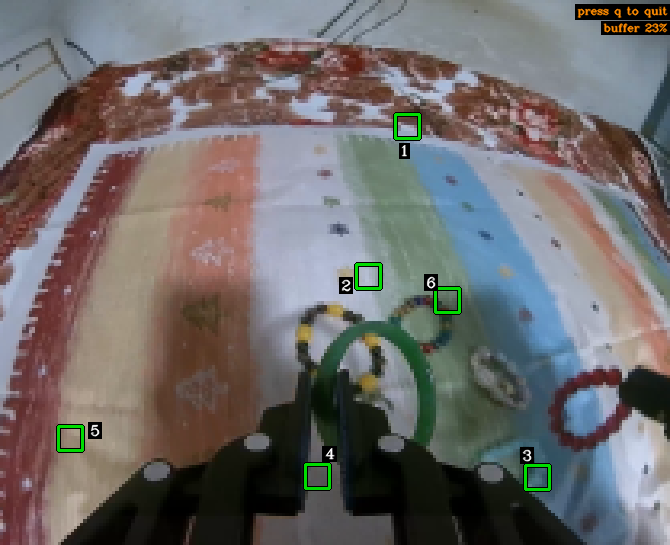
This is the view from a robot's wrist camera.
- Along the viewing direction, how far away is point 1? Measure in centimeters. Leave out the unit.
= 56.5
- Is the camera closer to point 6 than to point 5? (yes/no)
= No
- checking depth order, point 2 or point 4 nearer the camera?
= point 4
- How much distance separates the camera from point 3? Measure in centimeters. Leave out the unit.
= 19.5
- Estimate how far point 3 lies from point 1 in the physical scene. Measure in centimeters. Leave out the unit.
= 58.4
